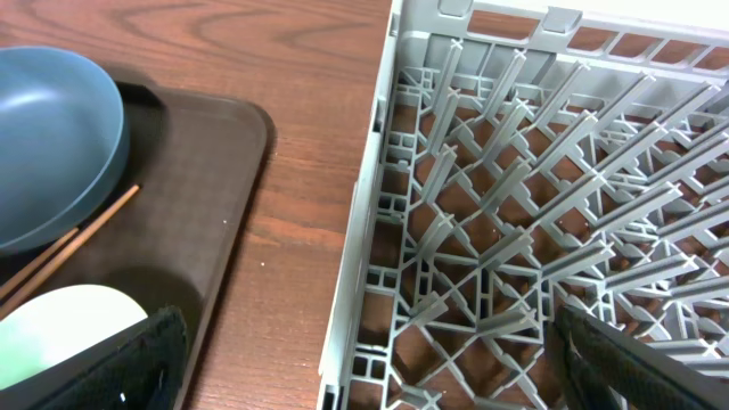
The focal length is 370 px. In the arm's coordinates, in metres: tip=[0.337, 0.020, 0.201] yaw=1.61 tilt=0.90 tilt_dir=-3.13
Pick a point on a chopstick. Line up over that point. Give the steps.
Chopstick: at (49, 269)
Spot straight below the gripper: (353, 368)
Gap right in the picture ≈ -0.246 m
Gap up in the picture ≈ 0.072 m
Picture right, in the arm's axes = (cos(yaw), sin(yaw)) = (cos(1.61), sin(1.61)) = (-0.039, 0.999)
Picture up, in the arm's axes = (-sin(yaw), cos(yaw)) = (-0.999, -0.039)
Move = gap right × picture right + gap up × picture up = -0.246 × (-0.039, 0.999) + 0.072 × (-0.999, -0.039) = (-0.062, -0.249) m
New position = tip + move = (0.337, 0.020) + (-0.062, -0.249) = (0.275, -0.229) m
Length of the move = √((-0.062)² + (-0.249)²) = 0.257 m
Lined up to begin with (within 0.02 m)? 0.257 ≥ 0.02, so no
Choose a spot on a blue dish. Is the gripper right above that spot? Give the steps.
Blue dish: at (64, 138)
Spot straight below the gripper: (353, 368)
Gap right in the picture ≈ -0.280 m
Gap up in the picture ≈ 0.199 m
Picture right, in the arm's axes = (cos(yaw), sin(yaw)) = (cos(1.61), sin(1.61)) = (-0.039, 0.999)
Picture up, in the arm's axes = (-sin(yaw), cos(yaw)) = (-0.999, -0.039)
Move = gap right × picture right + gap up × picture up = -0.280 × (-0.039, 0.999) + 0.199 × (-0.999, -0.039) = (-0.188, -0.287) m
New position = tip + move = (0.337, 0.020) + (-0.188, -0.287) = (0.149, -0.267) m
Length of the move = √((-0.188)² + (-0.287)²) = 0.343 m
Lined up (within 0.02 m)? 0.343 ≥ 0.02, so no
